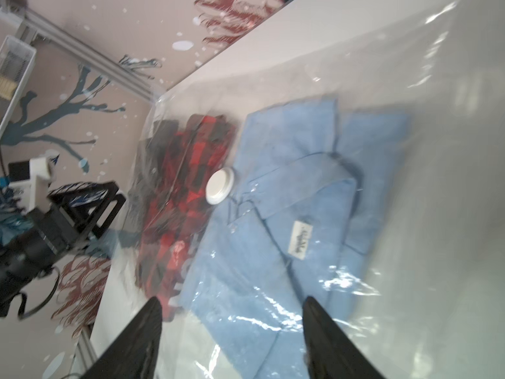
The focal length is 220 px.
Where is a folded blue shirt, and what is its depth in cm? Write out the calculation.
Position in the image: (304, 197)
Endpoints: (217, 205), (367, 263)
Size in the image = √((367 − 217)² + (263 − 205)²) = 161 px
Actual size ≈ 17.6 cm
Distance from the camera = focal length × actual size / size in the image = 220 × 17.6 / 161 = 24.0 cm
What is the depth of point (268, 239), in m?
0.239
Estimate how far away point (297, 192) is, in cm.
23.2
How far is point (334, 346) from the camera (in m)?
0.069
